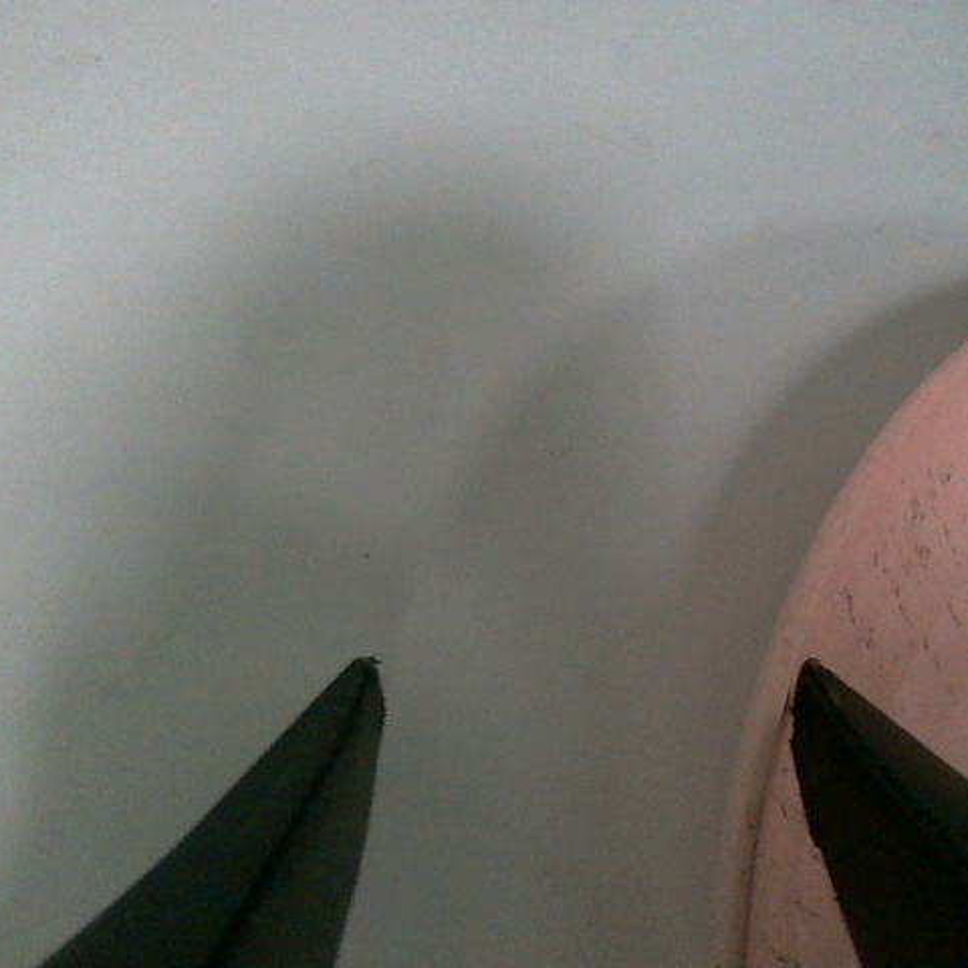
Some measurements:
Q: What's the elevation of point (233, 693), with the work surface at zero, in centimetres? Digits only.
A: 0.0
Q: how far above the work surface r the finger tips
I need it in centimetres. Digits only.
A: 1.5
